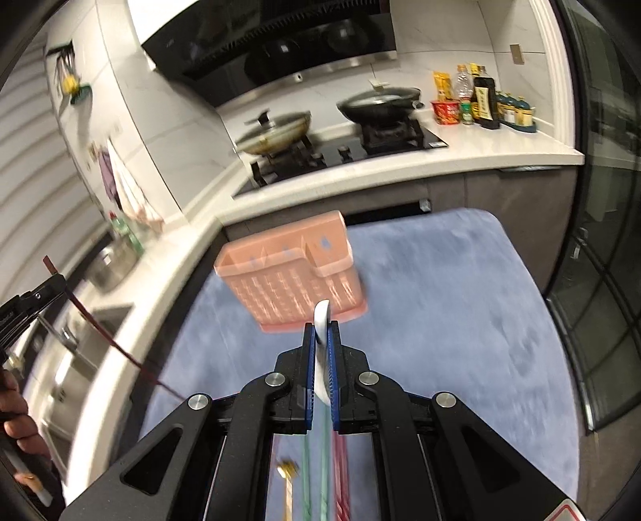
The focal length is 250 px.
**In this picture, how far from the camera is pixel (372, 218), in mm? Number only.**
743

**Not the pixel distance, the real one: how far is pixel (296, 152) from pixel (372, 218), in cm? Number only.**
43.7

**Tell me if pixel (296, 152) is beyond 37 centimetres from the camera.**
yes

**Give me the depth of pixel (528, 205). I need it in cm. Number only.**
60.8

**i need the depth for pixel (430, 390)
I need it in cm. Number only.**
25.9

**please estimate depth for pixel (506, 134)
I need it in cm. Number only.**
63.3

